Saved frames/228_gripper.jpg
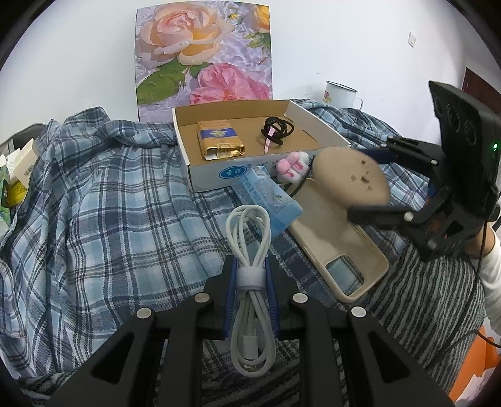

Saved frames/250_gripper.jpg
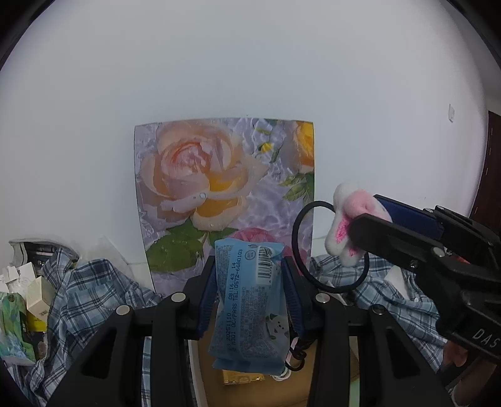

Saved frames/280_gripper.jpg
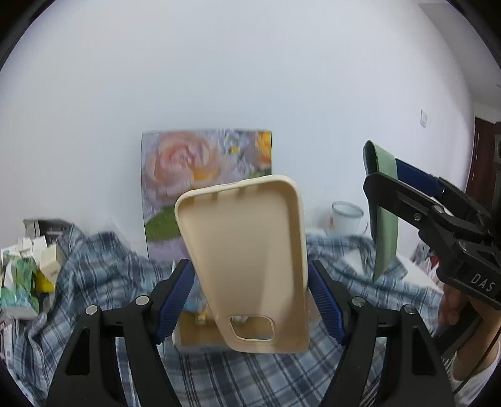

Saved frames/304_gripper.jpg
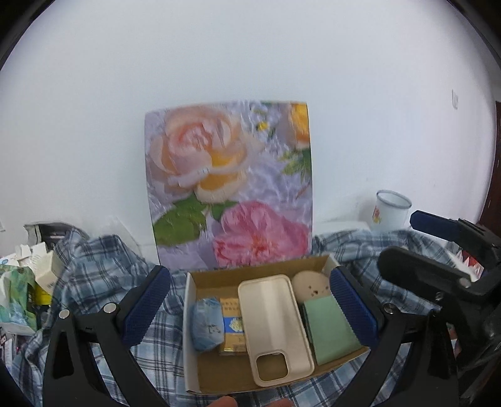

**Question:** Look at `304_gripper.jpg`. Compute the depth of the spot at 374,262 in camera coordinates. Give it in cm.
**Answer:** approx. 28.1 centimetres

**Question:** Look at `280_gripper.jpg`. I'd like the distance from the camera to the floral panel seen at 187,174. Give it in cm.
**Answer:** approx. 39.0 centimetres

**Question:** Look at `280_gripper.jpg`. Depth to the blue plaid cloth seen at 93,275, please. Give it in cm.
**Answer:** approx. 26.5 centimetres

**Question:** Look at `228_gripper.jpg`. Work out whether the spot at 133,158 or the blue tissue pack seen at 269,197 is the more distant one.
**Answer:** the spot at 133,158

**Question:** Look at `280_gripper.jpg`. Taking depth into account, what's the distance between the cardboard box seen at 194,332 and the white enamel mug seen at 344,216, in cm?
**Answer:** approx. 46.5 centimetres

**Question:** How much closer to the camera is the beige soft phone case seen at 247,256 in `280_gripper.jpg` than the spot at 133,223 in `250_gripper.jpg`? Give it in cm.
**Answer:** 22.6 centimetres

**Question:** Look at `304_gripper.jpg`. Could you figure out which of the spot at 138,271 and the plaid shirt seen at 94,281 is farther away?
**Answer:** the spot at 138,271

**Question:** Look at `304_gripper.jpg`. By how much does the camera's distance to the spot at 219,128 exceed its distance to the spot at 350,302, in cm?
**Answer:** approx. 21.7 centimetres

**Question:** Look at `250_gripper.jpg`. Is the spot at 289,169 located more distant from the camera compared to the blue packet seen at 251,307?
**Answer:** yep

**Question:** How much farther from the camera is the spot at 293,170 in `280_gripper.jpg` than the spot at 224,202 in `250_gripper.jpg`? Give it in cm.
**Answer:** 24.2 centimetres

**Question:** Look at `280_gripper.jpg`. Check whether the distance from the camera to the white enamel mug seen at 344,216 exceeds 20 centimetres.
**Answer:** yep

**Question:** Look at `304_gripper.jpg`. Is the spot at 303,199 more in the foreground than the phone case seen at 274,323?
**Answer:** nope

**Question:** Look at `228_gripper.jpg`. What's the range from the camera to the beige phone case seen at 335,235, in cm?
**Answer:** approx. 18.1 centimetres

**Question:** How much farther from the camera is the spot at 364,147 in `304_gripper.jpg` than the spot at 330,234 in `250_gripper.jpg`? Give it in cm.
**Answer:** 32.8 centimetres

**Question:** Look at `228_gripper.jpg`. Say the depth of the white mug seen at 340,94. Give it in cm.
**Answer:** approx. 43.5 centimetres

